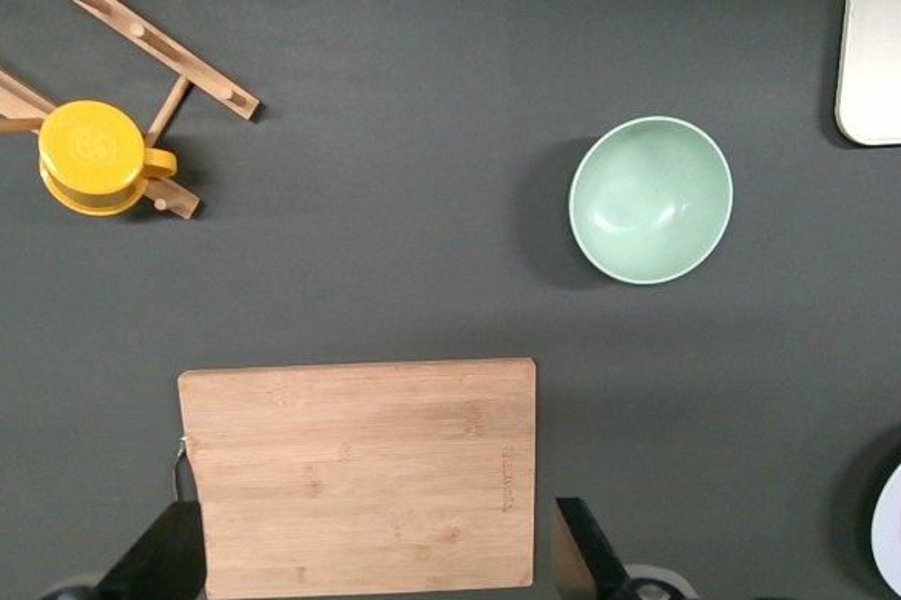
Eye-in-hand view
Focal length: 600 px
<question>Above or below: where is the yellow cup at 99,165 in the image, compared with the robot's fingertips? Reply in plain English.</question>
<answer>In the image, the yellow cup at 99,165 is above the robot's fingertips.</answer>
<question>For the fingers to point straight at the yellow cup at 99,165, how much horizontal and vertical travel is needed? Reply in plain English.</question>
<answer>Move the gripper 0.217 m left and 0.143 m up.</answer>
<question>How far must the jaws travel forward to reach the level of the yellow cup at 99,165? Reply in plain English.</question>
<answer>Looks like 0.271 m.</answer>
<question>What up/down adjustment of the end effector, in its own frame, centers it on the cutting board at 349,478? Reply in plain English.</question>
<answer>For the arm to point straight at the cutting board at 349,478, its up/down shift in the gripper's frame is 0.134 m down.</answer>
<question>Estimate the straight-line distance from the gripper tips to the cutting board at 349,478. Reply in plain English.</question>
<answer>Estimated at 0.427 m.</answer>
